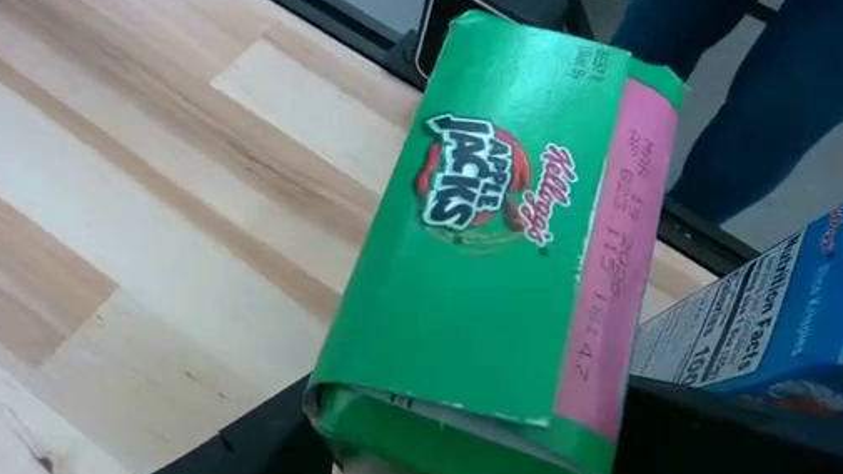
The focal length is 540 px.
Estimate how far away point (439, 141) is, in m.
0.078
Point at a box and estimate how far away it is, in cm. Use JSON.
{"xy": [468, 378], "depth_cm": 6.4}
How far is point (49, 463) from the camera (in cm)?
16.6
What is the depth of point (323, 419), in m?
0.070
